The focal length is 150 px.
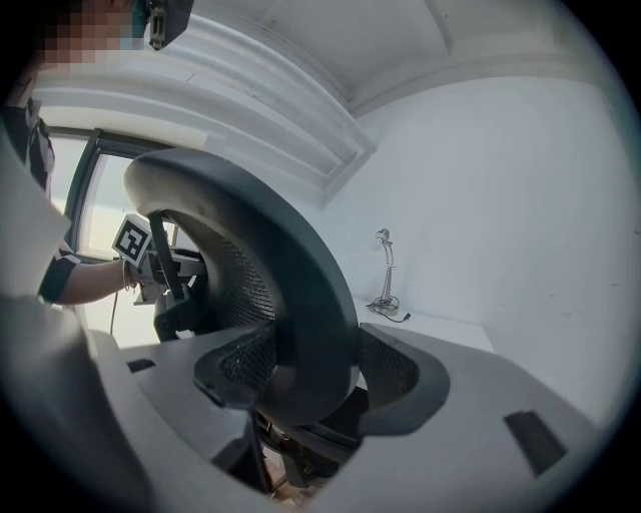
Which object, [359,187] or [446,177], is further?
[359,187]

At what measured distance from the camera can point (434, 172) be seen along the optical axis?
0.708 metres

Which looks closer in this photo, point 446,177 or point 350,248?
point 446,177

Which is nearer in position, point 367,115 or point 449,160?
point 449,160

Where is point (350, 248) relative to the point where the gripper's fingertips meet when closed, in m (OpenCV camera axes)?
(0.215, -0.076, 0.986)

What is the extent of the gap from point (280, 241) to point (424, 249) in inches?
34.36

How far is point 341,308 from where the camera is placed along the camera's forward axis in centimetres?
7.8

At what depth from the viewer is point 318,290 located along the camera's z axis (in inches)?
3.00

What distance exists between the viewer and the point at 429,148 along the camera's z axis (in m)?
0.724

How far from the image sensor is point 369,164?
1.052 m

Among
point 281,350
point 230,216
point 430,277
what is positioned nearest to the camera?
point 230,216

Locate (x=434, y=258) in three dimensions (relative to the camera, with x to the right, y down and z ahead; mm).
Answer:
(589, 31, 685)

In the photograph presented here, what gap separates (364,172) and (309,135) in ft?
1.671

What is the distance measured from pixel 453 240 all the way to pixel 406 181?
1.516ft

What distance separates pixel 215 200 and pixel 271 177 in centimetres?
117.3

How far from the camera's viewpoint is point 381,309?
2.353ft

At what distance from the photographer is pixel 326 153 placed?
1185 millimetres

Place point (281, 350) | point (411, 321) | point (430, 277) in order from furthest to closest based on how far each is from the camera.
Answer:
point (430, 277), point (411, 321), point (281, 350)

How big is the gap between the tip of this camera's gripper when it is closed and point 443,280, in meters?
0.820

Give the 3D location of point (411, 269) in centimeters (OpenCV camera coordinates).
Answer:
(49.7, 9.4, 76.7)

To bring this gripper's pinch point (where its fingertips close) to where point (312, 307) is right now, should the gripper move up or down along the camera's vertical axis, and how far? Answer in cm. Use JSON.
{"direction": "up", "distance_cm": 2.4}

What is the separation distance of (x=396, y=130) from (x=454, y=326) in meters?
1.313

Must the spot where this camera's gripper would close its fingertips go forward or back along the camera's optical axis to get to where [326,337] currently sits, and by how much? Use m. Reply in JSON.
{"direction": "back", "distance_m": 0.027}

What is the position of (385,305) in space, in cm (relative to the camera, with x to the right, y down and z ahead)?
(32.6, 27.3, 72.1)

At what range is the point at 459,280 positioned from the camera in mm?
579

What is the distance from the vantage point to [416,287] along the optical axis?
2.400 ft

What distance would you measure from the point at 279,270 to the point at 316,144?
134.1 cm
